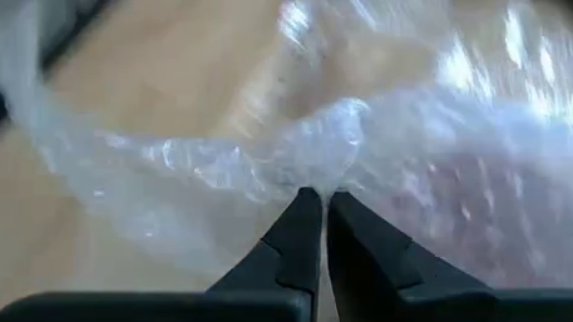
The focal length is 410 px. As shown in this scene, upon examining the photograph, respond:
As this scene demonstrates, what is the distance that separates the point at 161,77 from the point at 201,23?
5.1cm

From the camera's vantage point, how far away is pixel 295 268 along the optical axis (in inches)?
2.45

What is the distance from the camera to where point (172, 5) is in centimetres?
29.0

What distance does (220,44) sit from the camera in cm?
26.4

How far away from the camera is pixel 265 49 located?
0.257 m

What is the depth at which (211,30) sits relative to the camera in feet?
0.886

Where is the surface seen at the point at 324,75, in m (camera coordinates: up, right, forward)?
(0.053, 0.023, 0.249)

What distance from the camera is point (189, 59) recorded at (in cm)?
25.9

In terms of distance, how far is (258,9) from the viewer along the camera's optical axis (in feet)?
0.909

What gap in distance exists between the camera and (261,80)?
24.7 cm

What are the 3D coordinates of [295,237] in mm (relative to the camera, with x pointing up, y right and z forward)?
(-13, 2, 73)

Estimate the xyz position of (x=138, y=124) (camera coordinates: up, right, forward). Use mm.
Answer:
(22, -87, 240)

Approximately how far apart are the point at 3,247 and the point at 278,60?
17.8 cm

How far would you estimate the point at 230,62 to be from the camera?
0.255 metres
